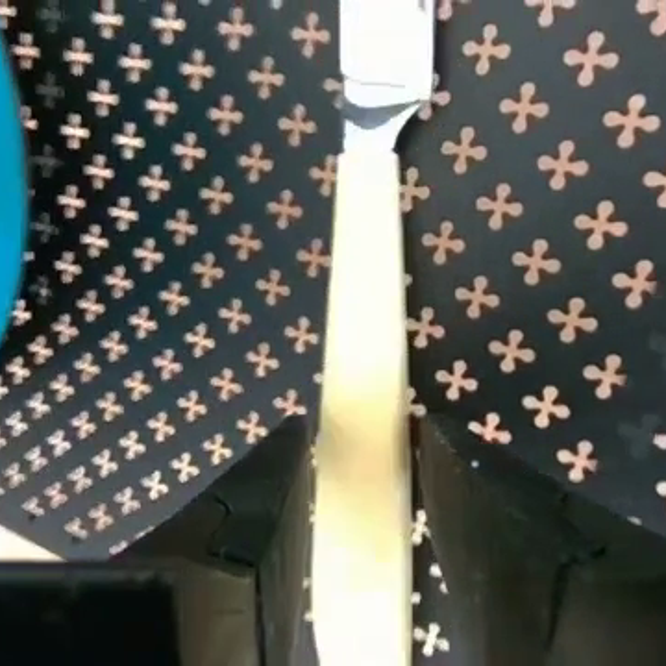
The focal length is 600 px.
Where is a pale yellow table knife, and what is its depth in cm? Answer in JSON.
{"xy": [361, 589], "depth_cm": 11.0}
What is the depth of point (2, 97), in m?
0.121
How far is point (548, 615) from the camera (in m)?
0.060
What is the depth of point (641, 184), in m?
0.091
